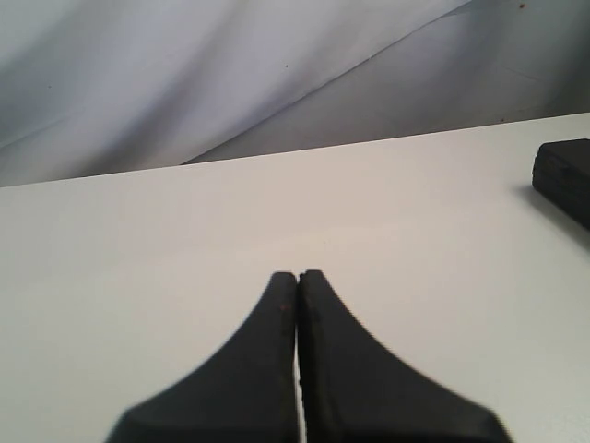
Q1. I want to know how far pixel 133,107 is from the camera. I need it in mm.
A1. Around 902 mm.

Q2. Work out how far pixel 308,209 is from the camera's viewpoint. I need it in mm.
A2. Around 549 mm.

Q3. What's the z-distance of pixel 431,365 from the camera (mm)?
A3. Around 340 mm.

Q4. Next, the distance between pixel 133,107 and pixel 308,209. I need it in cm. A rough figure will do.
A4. Around 52 cm.

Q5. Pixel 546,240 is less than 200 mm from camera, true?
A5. Nope.

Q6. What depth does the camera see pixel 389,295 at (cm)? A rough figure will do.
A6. Around 41 cm.

